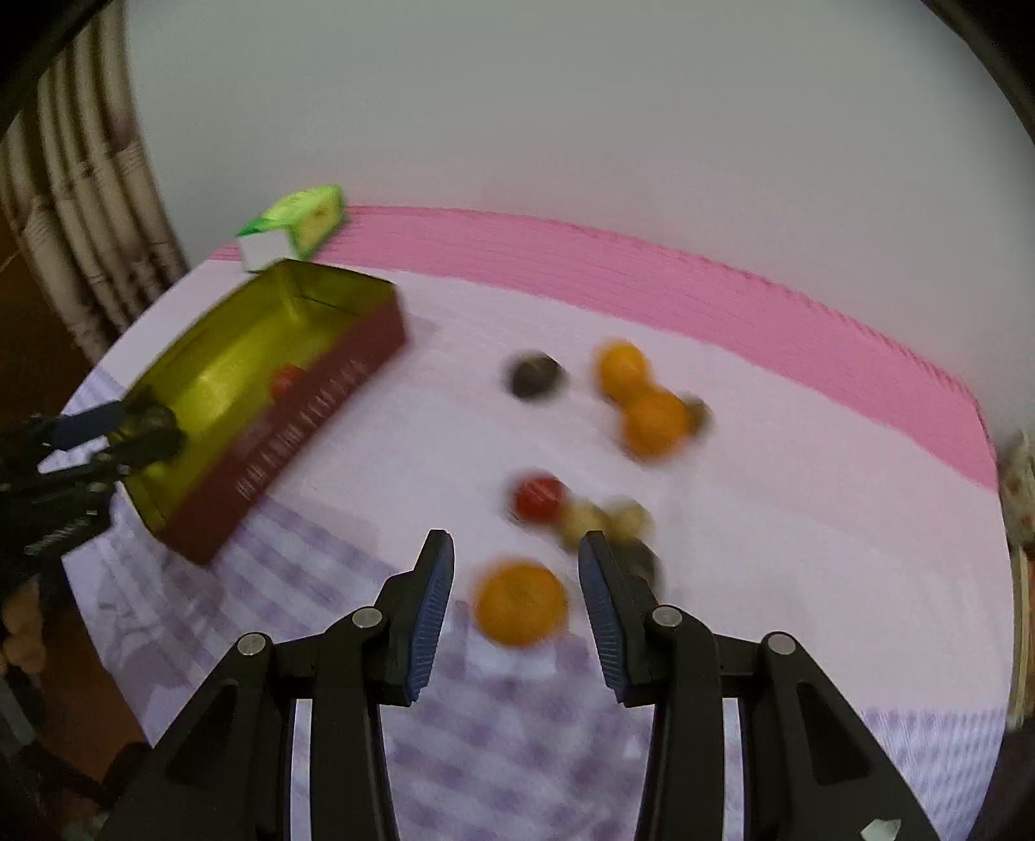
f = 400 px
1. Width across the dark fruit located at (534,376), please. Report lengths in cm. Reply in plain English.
To grasp the dark fruit located at (534,376), the gripper must open about 3.2 cm.
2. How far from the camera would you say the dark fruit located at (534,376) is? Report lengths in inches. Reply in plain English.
The dark fruit located at (534,376) lies at roughly 9.8 in from the camera.
